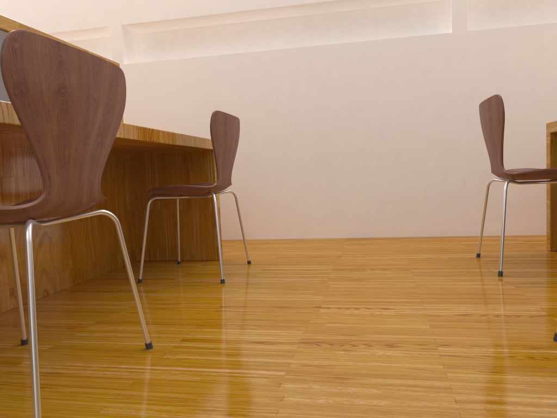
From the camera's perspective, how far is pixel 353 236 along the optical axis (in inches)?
120

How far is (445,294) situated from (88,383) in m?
1.13

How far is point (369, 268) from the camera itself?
6.83 feet

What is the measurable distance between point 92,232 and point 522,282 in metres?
1.75

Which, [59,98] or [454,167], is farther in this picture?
[454,167]

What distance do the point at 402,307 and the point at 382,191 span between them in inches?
62.6

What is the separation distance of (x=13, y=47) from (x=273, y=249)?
2.03 meters

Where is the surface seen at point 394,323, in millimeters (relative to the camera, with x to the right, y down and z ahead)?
(319, 314, 1331)

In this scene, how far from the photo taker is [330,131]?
9.93ft

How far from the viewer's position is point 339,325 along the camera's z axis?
4.37 ft

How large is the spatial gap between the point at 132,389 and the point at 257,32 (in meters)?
2.80

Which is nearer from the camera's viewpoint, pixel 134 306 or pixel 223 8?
pixel 134 306

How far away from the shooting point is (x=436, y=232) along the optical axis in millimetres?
2948

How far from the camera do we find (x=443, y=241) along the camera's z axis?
275 cm

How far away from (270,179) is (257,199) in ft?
0.50

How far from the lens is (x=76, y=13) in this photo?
10.8 ft

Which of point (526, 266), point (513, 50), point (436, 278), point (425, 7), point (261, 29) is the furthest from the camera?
point (261, 29)

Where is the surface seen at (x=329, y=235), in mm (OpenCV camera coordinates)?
(328, 172, 3080)

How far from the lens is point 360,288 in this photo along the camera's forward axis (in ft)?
5.69

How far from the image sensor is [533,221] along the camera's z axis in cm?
283

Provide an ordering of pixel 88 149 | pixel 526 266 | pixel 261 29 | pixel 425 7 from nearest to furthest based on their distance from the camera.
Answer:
pixel 88 149, pixel 526 266, pixel 425 7, pixel 261 29

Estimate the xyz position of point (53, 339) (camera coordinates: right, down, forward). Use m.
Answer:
(-0.61, 0.36, 1.31)

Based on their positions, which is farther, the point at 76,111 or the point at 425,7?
the point at 425,7
